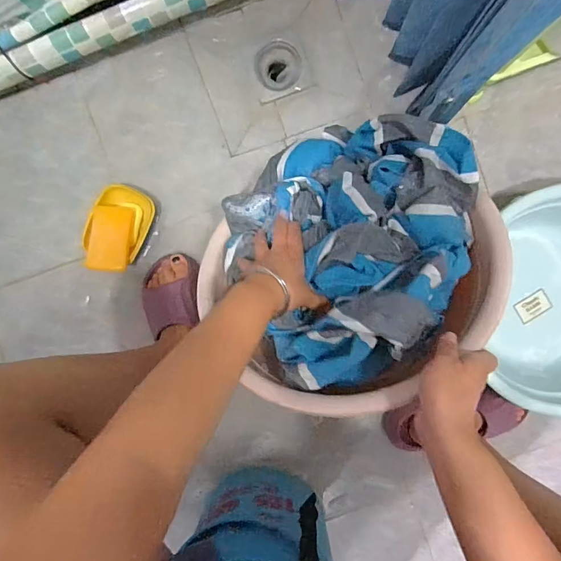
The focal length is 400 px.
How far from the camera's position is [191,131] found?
70.8 cm

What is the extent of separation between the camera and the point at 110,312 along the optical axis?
2.382 ft

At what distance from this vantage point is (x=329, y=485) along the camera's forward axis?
0.716 m

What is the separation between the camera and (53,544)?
21.5 cm

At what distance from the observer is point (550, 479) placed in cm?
70.4

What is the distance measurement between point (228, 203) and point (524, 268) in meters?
0.538

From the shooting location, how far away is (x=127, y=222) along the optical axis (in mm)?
681

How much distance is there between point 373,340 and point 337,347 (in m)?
0.041

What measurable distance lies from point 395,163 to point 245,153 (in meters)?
0.286

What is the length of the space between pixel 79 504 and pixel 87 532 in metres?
0.016

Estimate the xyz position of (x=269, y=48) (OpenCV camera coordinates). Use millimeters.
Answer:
(-17, -402, 708)

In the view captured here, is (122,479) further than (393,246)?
No

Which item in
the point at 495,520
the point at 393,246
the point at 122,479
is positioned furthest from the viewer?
the point at 393,246

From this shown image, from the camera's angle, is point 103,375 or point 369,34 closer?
point 103,375

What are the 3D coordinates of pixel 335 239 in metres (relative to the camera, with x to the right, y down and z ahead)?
(0.064, -0.048, 0.471)

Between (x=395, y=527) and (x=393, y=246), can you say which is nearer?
(x=393, y=246)

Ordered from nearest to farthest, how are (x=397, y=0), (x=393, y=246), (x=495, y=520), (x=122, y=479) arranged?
(x=122, y=479) < (x=495, y=520) < (x=393, y=246) < (x=397, y=0)

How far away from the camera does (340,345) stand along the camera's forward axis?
0.450 m

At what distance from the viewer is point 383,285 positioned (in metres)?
0.463

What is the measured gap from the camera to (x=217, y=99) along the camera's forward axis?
27.59 inches

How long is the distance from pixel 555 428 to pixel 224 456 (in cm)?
59.5

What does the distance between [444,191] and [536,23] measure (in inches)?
7.31

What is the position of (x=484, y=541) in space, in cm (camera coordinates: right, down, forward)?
(15.5, 19.9, 29.5)
